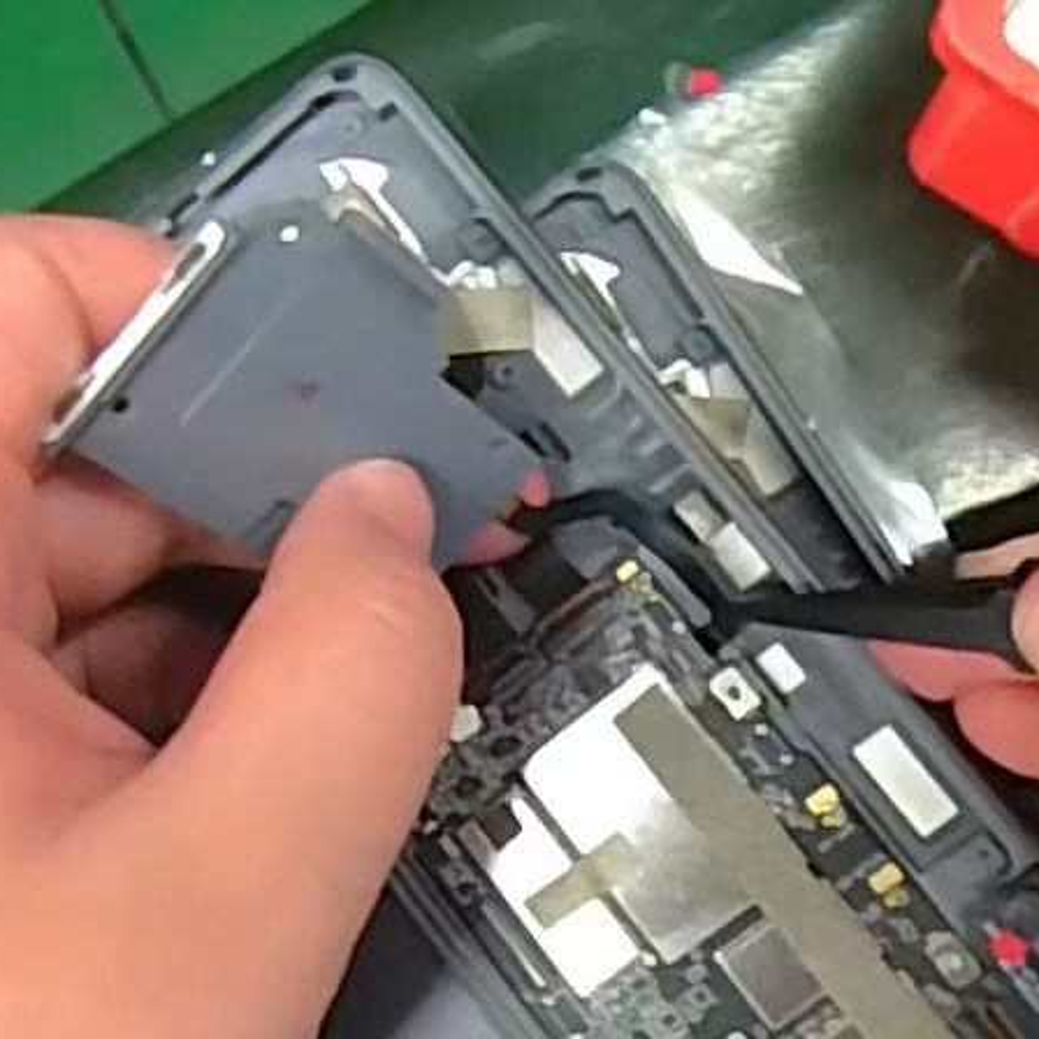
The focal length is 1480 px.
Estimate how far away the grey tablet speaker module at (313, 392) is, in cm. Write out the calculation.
Edges: (159, 285), (495, 521)
Physical span ≈ 4.1 cm
Apparent span = √((495 - 159)² + (521 - 285)²) = 411 px
Distance = focal length · physical span / apparent span = 1480 · 4.1 / 411 = 14.8 cm
